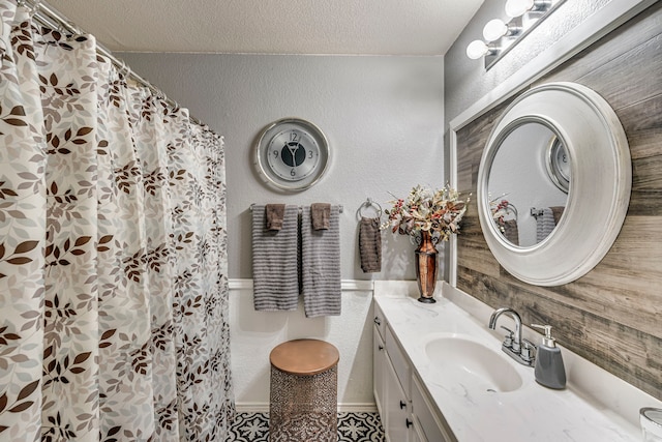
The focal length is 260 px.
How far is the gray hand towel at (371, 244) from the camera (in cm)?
177.8
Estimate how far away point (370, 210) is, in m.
1.834
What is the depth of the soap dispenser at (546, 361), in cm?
85.2
